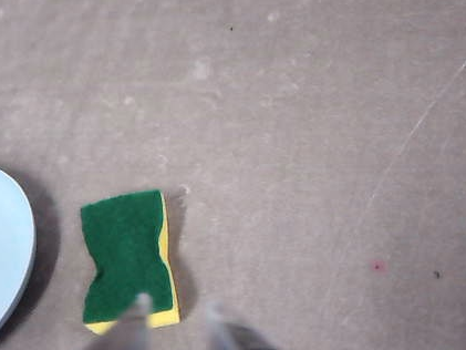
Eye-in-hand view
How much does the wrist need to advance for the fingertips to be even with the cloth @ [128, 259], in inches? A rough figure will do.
Approx. 8 in.
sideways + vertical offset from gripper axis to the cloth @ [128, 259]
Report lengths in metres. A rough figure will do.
0.04 m left / 0.09 m down.
